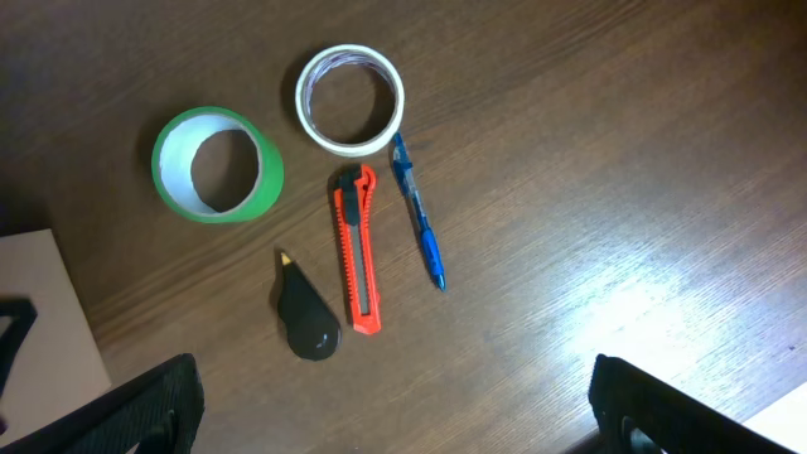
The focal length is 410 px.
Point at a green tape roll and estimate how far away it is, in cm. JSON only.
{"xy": [203, 121], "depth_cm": 32.7}
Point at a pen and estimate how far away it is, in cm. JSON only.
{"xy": [401, 164], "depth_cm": 36.1}
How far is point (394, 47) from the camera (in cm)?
36.6
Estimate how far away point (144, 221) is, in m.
0.361
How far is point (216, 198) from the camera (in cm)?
36.3
